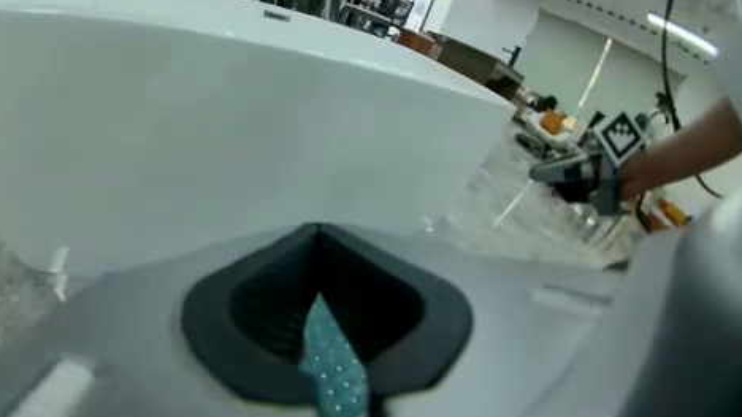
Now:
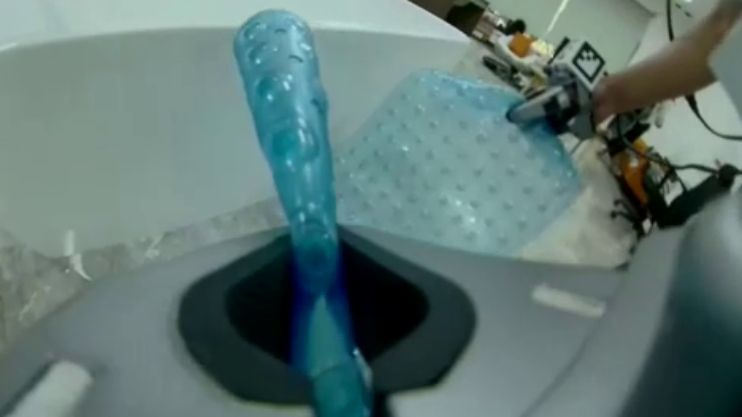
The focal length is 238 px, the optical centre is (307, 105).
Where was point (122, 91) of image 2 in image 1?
[162, 92]
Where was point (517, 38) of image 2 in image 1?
[549, 115]
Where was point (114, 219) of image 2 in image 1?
[110, 244]
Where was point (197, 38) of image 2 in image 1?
[257, 52]
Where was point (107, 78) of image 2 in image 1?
[150, 73]
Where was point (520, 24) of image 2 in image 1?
[551, 101]
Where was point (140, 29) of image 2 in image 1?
[201, 26]
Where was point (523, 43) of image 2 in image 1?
[555, 120]
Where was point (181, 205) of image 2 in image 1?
[189, 247]
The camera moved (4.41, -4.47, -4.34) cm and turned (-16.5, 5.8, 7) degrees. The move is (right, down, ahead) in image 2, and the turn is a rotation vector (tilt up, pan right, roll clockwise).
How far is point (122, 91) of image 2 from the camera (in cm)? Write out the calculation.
Same point in image 1: (162, 92)
Lens distortion: too large to triangulate
Estimated depth ≈ 27.6 cm
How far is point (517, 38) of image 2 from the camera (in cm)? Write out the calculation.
Same point in image 1: (549, 115)
Lens distortion: too large to triangulate
Estimated depth ≈ 374.3 cm
